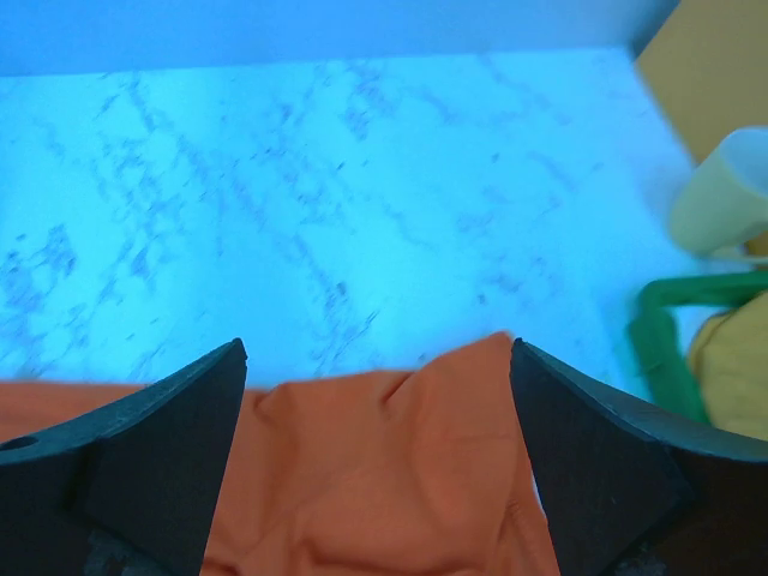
(1) Dragging the cream mug to the right in the image: toward the centre or away from the centre? Format: JSON
Solution: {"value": "away from the centre"}
(2) If you were moving the cream mug instead, would you move it right or left, as the camera sees it, to put it dead centre? Format: JSON
Solution: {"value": "left"}
